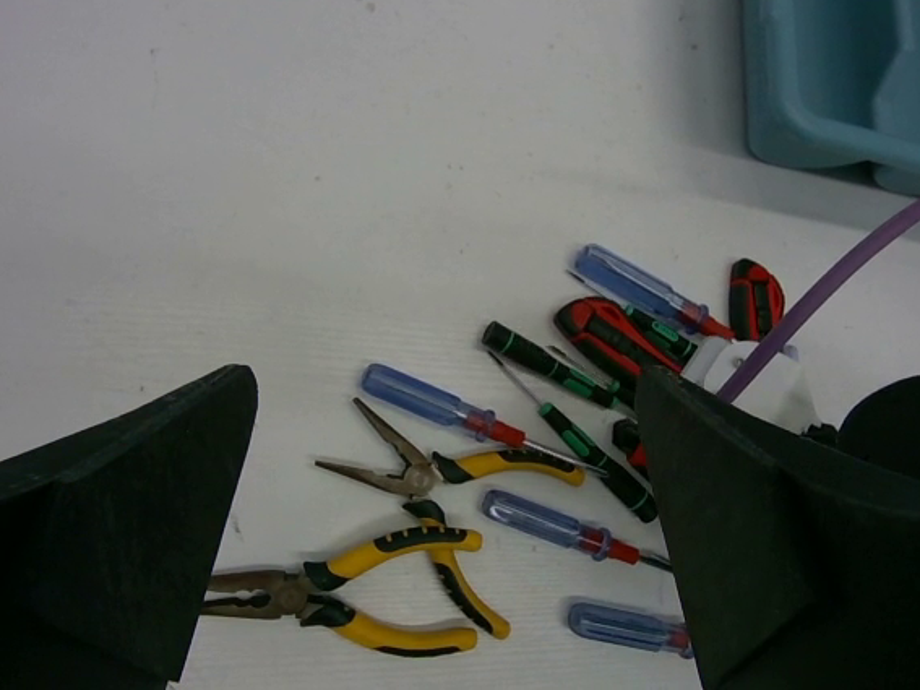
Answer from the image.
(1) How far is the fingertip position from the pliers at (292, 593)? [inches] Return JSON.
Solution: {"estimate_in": 9.3}
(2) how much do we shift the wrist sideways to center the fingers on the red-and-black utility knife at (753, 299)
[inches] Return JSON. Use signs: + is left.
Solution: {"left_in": -8.2}
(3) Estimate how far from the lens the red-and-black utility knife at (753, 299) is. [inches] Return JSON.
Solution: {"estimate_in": 17.6}
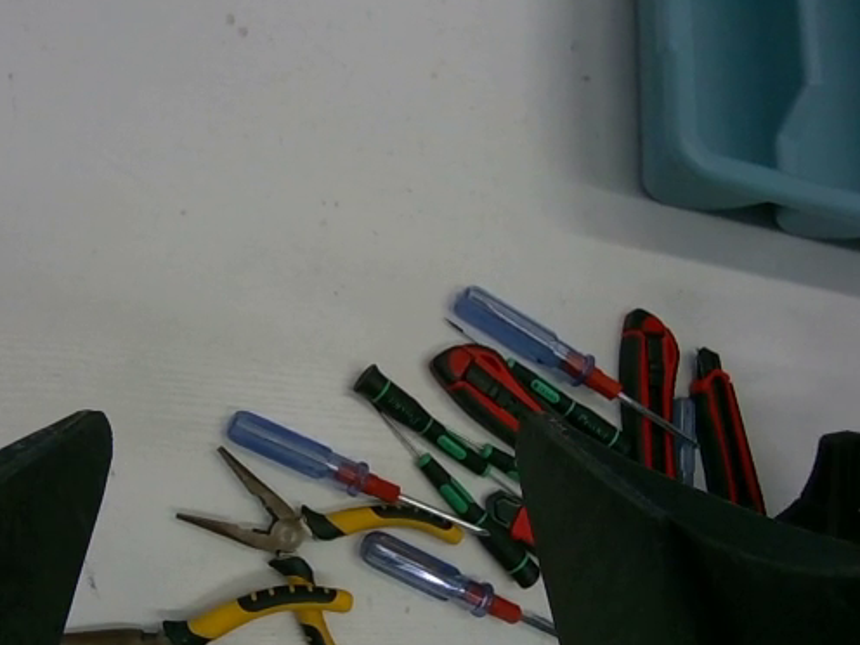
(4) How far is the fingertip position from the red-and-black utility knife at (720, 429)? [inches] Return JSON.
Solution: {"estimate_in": 15.8}
